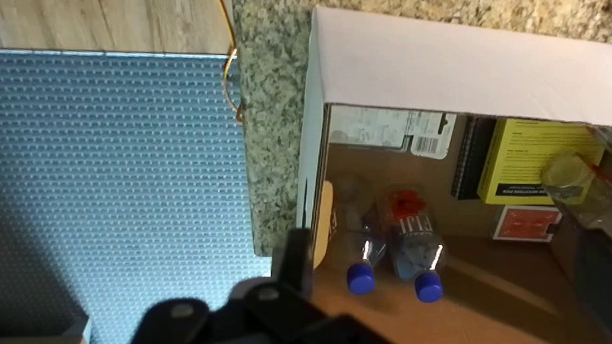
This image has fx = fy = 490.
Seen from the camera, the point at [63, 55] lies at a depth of one hundred forty-five centimetres.
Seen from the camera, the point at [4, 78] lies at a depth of one hundred forty-nine centimetres.
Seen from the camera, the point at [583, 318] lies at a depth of fifty-eight centimetres.
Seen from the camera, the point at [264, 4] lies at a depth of fifty-four centimetres.
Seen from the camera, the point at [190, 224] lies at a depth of one hundred seventy-nine centimetres.
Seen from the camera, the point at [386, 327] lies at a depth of fifty-five centimetres.
